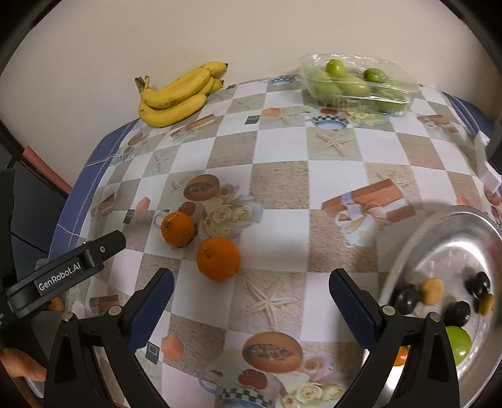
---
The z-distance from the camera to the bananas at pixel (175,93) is 30.0cm.
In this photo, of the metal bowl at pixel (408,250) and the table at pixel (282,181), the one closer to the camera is the metal bowl.
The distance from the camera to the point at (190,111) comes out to 32.8cm.
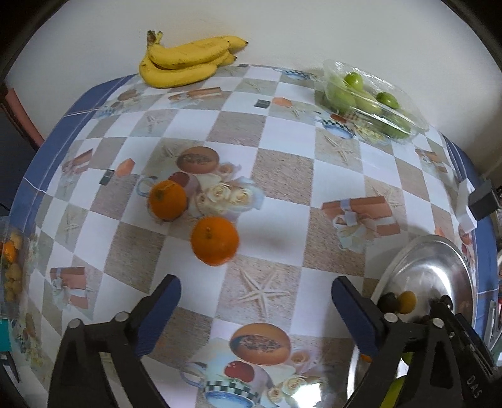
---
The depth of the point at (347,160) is 21.2cm.
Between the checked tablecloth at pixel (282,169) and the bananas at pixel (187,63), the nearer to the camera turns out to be the checked tablecloth.
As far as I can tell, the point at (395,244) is 17.5cm from the camera.
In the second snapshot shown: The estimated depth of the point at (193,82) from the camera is 28.4cm.
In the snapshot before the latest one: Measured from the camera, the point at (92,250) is 8.9cm away.
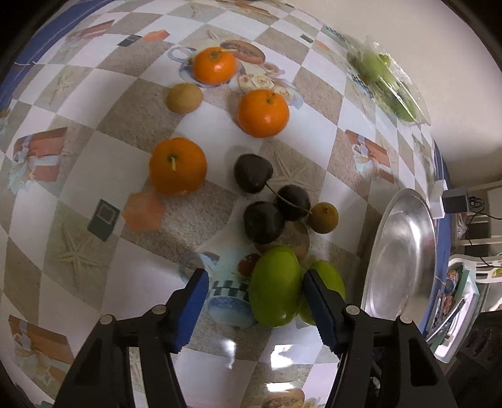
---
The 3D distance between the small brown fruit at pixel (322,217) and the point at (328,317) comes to 8.5cm.
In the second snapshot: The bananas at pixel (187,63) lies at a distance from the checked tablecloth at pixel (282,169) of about 27.2cm.
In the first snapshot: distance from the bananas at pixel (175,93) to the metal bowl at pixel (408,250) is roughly 42.2cm
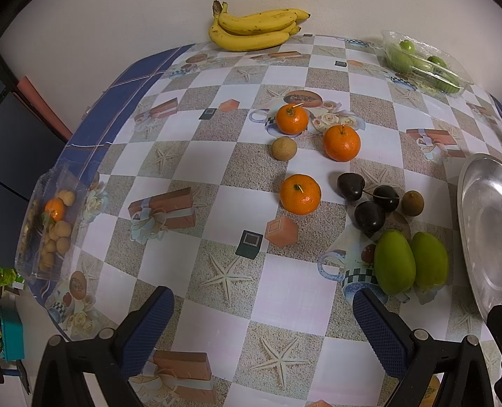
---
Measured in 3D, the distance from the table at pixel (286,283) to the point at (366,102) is 26.0cm.
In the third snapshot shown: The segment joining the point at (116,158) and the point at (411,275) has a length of 39.7cm.
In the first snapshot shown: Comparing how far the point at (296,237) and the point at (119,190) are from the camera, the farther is the point at (119,190).
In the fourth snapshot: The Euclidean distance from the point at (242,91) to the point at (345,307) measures 31.2cm.
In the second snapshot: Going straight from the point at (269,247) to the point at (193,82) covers 33.4cm.
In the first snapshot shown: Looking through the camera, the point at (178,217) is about 19.0cm away.
